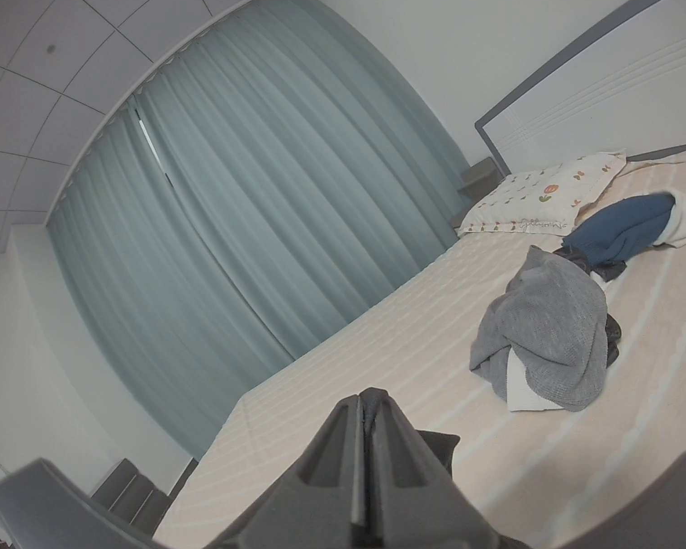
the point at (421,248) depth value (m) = 1.39
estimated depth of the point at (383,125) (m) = 1.33
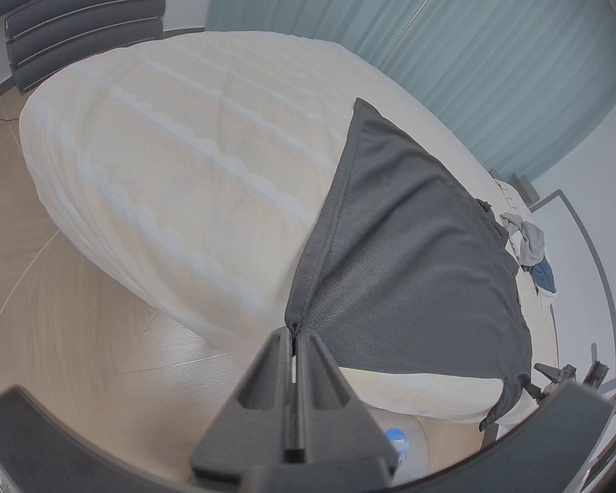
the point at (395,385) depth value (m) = 0.15
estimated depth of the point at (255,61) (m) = 0.25
